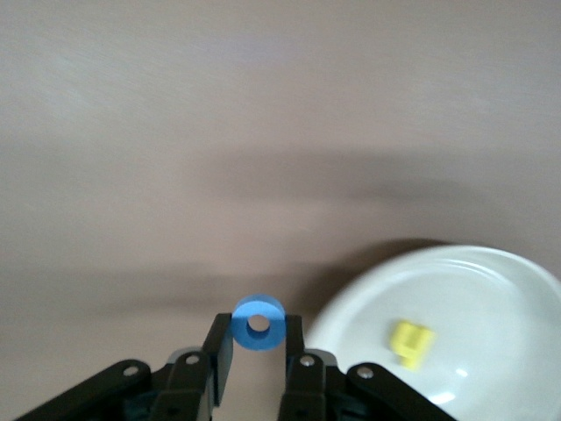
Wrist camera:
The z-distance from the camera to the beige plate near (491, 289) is 23.3 cm.
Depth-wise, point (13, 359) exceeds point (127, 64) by 3.7 cm.
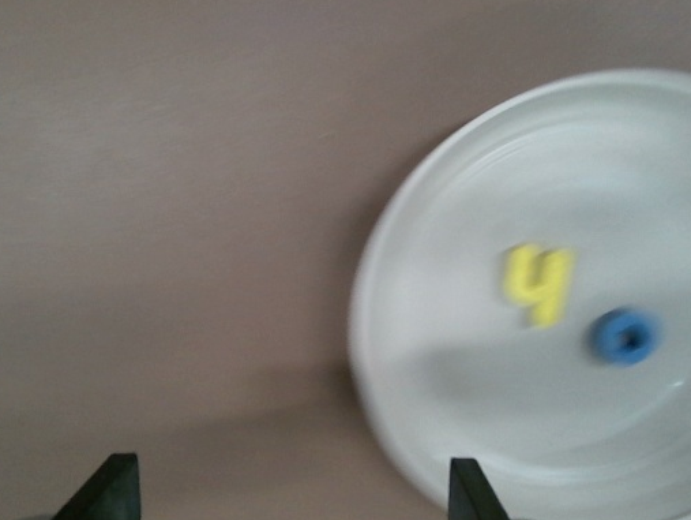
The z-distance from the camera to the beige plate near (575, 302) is 23.5 cm.
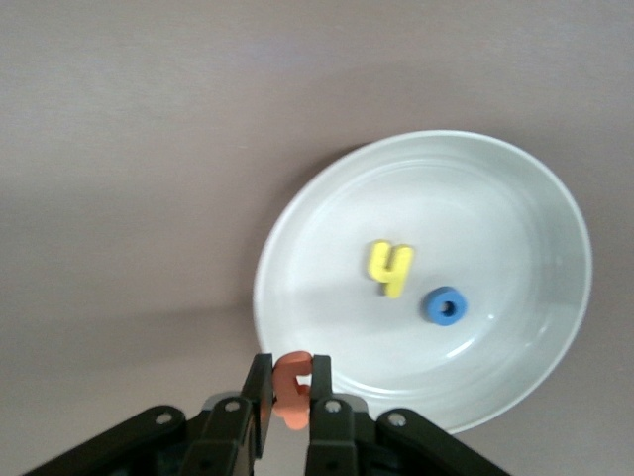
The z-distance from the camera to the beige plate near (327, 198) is 21.7 cm.
